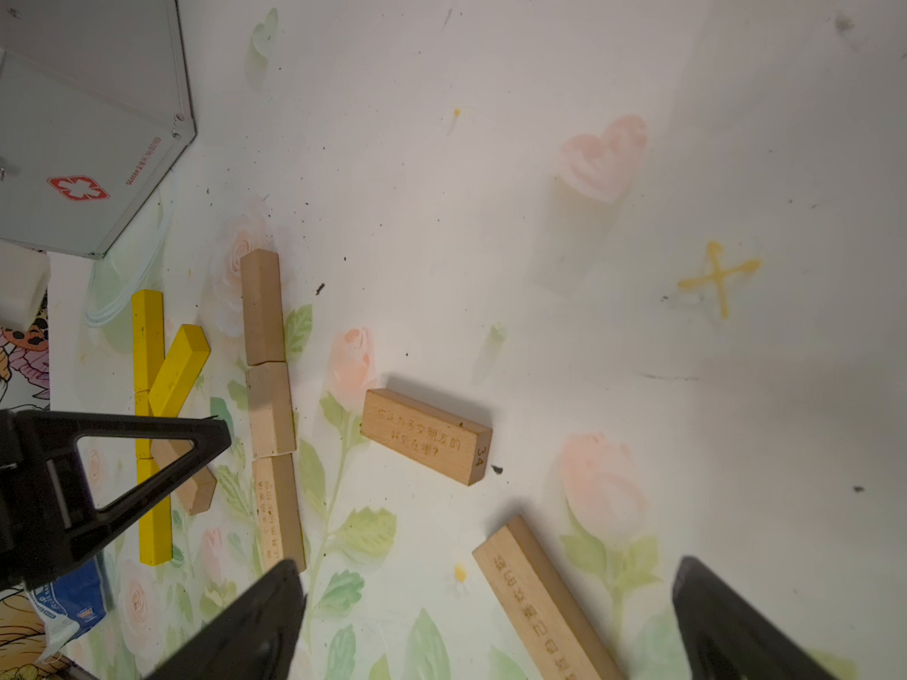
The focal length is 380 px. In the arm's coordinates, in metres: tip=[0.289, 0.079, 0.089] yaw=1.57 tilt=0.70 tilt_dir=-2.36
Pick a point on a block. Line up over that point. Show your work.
Block: at (566, 647)
Going straight down, the gripper lands at: (586, 482)
Error right in the image ≈ -0.004 m
Error up in the image ≈ -0.059 m
Image right, in the arm's axes = (cos(yaw), sin(yaw)) = (cos(1.57), sin(1.57)) = (0.001, 1.000)
Image up, in the arm's axes = (-sin(yaw), cos(yaw)) = (-1.000, 0.001)
Move = error right * image right + error up * image up = -0.004 * (0.001, 1.000) + (-0.059) * (-1.000, 0.001) = (0.059, -0.004) m
New position = tip + move = (0.289, 0.079) + (0.059, -0.004) = (0.348, 0.075) m
Length of the move = sqrt(0.059^2 + (-0.004)^2) = 0.059 m
Lined up before the move (within 0.02 m)? 0.059 >= 0.02, so no
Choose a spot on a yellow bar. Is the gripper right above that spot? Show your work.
Yellow bar: at (187, 355)
Going straight down, the gripper lands at: (586, 482)
Error right in the image ≈ -0.331 m
Error up in the image ≈ 0.053 m
Image right, in the arm's axes = (cos(yaw), sin(yaw)) = (cos(1.57), sin(1.57)) = (0.001, 1.000)
Image up, in the arm's axes = (-sin(yaw), cos(yaw)) = (-1.000, 0.001)
Move = error right * image right + error up * image up = -0.331 * (0.001, 1.000) + 0.053 * (-1.000, 0.001) = (-0.053, -0.331) m
New position = tip + move = (0.289, 0.079) + (-0.053, -0.331) = (0.236, -0.252) m
Length of the move = sqrt((-0.053)^2 + (-0.331)^2) = 0.335 m
Lined up (within 0.02 m)? 0.335 >= 0.02, so no
